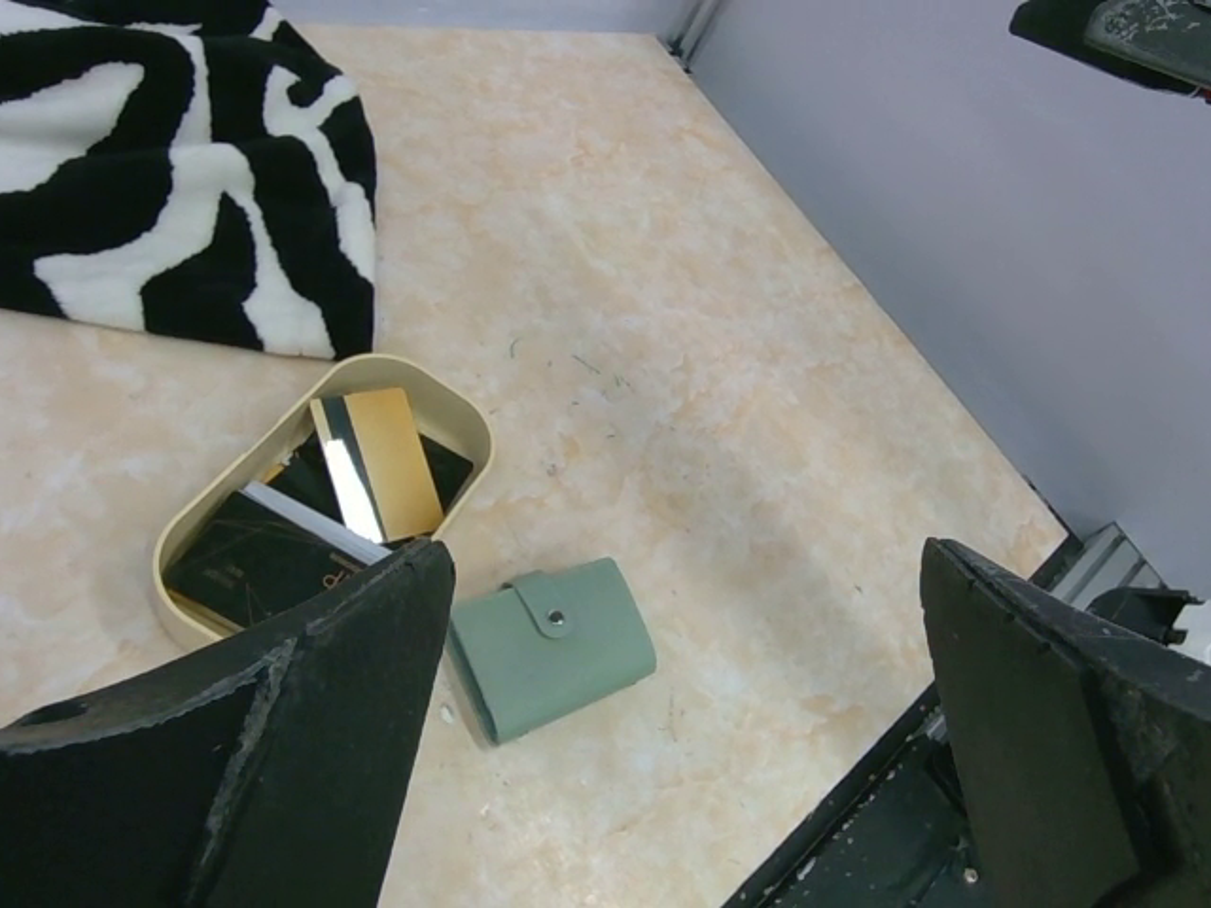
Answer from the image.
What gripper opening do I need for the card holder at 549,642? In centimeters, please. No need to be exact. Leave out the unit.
11

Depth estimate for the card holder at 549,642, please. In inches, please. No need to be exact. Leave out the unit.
18

